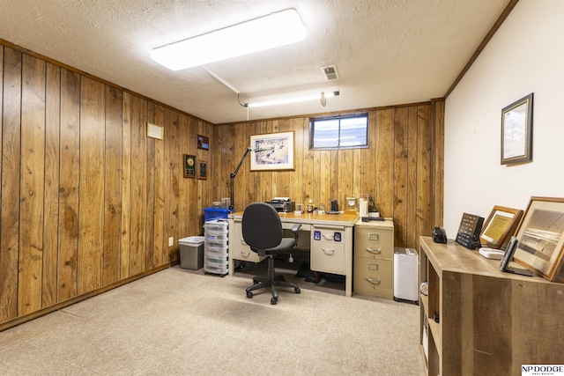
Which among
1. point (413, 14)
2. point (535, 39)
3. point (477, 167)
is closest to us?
point (535, 39)

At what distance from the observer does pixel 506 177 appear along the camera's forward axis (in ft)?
4.83

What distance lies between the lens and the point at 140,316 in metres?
2.13

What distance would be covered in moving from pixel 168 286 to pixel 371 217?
270cm

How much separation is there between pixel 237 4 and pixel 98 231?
2618 millimetres

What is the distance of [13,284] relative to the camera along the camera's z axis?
192 centimetres

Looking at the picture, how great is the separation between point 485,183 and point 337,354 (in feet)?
5.54

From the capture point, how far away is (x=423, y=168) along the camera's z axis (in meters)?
3.17

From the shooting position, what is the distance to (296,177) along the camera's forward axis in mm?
3797

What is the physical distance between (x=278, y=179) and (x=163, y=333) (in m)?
2.58

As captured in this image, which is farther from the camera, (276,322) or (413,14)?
(276,322)

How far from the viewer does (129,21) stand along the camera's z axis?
5.36ft

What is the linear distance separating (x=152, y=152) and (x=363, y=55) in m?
2.83

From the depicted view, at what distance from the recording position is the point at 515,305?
2.87 feet

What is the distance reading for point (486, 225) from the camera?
147 cm

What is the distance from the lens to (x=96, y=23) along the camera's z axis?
165 centimetres

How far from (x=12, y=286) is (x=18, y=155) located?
42.8 inches

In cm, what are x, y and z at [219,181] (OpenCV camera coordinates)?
(-116, -12, 434)

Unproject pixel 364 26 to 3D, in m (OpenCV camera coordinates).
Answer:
(0.60, -1.17, 1.69)

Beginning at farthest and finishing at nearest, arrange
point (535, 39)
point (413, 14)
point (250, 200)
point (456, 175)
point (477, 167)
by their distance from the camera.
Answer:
point (250, 200), point (456, 175), point (477, 167), point (413, 14), point (535, 39)

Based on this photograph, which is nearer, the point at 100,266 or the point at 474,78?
the point at 474,78

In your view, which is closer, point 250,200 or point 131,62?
point 131,62

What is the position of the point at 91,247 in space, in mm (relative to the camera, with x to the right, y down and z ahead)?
(-2040, 641, 2482)
